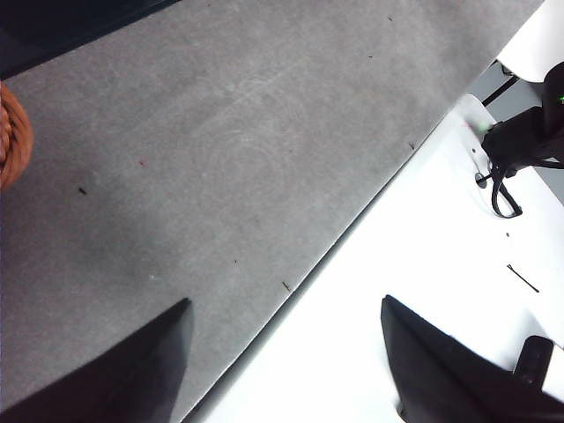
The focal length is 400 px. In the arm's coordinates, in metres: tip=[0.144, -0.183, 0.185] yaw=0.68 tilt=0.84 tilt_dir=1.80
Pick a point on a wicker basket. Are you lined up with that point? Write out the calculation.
Wicker basket: pixel (16, 134)
Spot straight below the gripper: (180, 342)
Error right in the image ≈ -0.101 m
Error up in the image ≈ 0.090 m
Image right, in the arm's axes = (cos(yaw), sin(yaw)) = (cos(0.68), sin(0.68)) = (0.778, 0.629)
Image up, in the arm's axes = (-sin(yaw), cos(yaw)) = (-0.629, 0.778)
Move = error right × image right + error up × image up = -0.101 × (0.778, 0.629) + 0.090 × (-0.629, 0.778) = (-0.135, 0.006) m
Target = tip + move = (0.144, -0.183) + (-0.135, 0.006) = (0.009, -0.177) m
Distance to move = √((-0.135)² + 0.006²) = 0.135 m
Lined up (within 0.02 m)? 0.135 ≥ 0.02, so no
